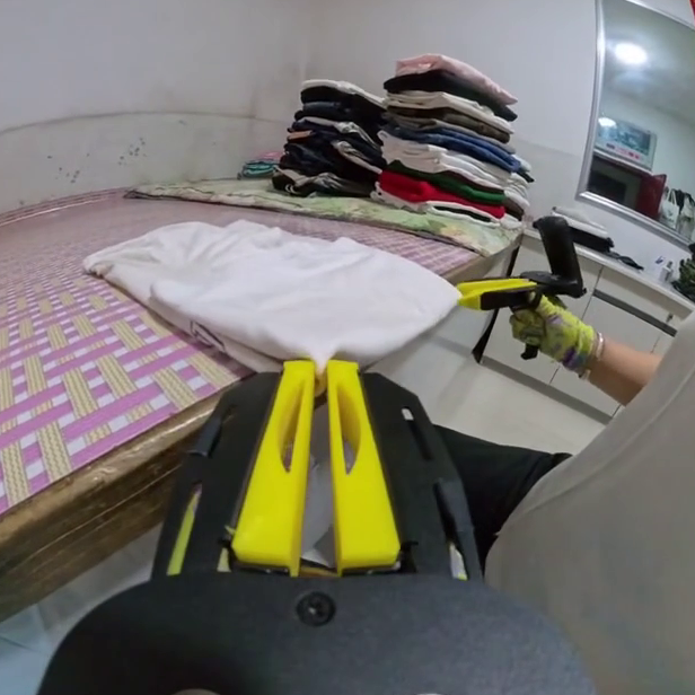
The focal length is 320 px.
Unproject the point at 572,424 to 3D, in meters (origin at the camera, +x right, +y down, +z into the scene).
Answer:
(1.117, 0.365, 1.312)

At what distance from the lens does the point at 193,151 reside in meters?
1.71

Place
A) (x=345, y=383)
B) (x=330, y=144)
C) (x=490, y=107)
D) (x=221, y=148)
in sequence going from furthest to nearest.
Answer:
(x=221, y=148) → (x=330, y=144) → (x=490, y=107) → (x=345, y=383)

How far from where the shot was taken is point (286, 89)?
1952 mm

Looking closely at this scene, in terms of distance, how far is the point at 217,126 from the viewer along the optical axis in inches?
68.22

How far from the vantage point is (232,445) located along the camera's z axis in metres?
0.08

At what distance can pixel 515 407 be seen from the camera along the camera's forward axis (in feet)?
4.58

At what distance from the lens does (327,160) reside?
3.245ft

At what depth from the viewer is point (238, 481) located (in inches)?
2.81

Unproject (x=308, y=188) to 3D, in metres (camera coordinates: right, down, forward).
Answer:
(-0.129, -0.544, 1.009)

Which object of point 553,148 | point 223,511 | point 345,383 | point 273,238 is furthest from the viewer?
point 553,148

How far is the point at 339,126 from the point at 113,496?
114.4 cm

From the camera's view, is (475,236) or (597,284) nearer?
(475,236)

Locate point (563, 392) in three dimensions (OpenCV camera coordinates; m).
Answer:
(1.149, 0.222, 1.451)

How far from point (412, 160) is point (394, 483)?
907mm

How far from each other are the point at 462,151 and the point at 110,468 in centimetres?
94.7

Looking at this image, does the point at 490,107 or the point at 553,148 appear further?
the point at 553,148

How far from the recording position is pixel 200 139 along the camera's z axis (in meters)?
1.69

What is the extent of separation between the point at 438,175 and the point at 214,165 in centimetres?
178.8

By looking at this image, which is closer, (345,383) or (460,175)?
(345,383)

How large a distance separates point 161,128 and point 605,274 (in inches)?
99.74

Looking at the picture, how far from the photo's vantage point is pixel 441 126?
678mm

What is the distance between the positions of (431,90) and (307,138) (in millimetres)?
481
